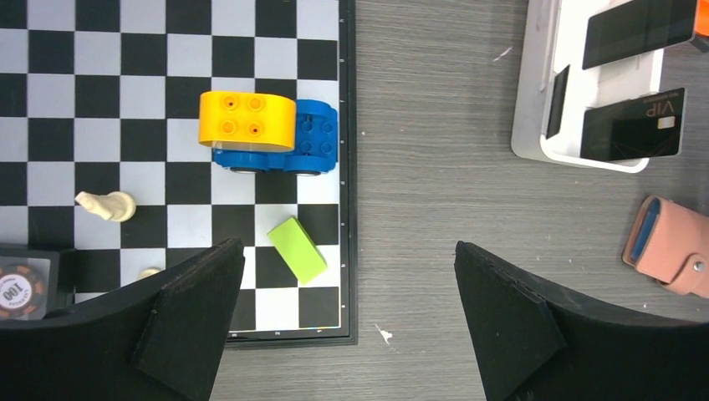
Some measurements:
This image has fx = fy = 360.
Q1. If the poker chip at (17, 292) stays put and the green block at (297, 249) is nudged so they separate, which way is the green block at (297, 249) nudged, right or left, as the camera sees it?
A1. Right.

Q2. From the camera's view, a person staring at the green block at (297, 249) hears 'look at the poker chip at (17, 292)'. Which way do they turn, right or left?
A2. Left.

